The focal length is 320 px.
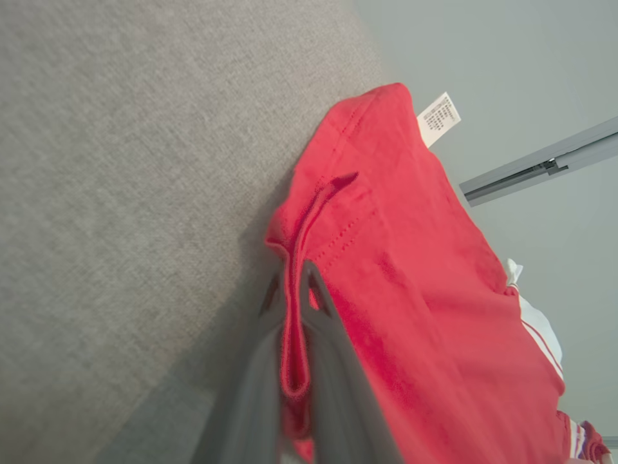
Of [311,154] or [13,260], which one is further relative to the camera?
[311,154]

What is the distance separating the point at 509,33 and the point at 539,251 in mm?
474

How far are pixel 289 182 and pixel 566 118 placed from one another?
68.5 cm

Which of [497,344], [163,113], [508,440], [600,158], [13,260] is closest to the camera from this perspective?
[13,260]

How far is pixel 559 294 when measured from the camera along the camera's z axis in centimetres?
77.5

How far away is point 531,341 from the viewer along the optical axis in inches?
11.48

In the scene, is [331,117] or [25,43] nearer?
[25,43]

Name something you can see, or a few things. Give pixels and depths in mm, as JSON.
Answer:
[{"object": "garment", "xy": [403, 276], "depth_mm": 152}]

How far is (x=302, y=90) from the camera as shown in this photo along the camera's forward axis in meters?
0.166

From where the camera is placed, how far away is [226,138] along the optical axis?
0.117 meters

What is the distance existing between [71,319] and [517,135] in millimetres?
754

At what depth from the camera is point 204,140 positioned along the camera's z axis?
0.110m

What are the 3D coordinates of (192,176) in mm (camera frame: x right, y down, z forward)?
(-38, -18, 103)

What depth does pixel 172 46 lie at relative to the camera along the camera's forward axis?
0.113 metres

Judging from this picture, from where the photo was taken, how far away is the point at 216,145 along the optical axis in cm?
11.3

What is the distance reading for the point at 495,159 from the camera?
666 mm

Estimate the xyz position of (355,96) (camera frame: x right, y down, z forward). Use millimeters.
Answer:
(30, -90, 213)

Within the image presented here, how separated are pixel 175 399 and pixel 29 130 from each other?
0.079 metres
